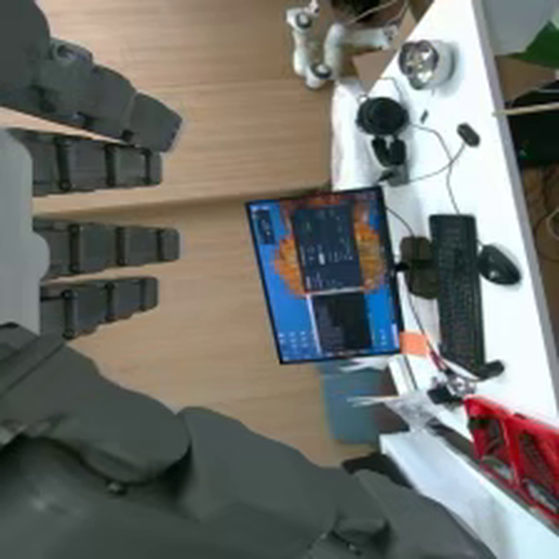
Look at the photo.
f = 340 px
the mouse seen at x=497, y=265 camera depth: 76.2 cm
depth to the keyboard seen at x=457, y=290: 94.3 cm
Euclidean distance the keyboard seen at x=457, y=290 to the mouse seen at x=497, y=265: 19.2 cm
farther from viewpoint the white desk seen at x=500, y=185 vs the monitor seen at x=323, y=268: the monitor
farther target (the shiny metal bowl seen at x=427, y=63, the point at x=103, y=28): the point at x=103, y=28
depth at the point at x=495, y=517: 100.5 cm
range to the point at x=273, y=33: 266.7 cm
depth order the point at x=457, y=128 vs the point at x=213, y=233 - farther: the point at x=213, y=233
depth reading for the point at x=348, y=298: 111.5 cm
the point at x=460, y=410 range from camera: 107.7 cm
